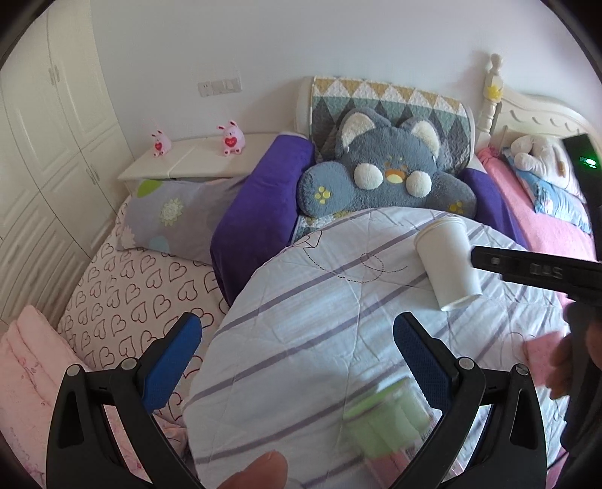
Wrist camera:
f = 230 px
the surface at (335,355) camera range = 20.7 centimetres.
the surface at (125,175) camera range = 105.8 centimetres.
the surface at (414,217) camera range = 32.1 centimetres.
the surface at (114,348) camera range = 60.5 centimetres.
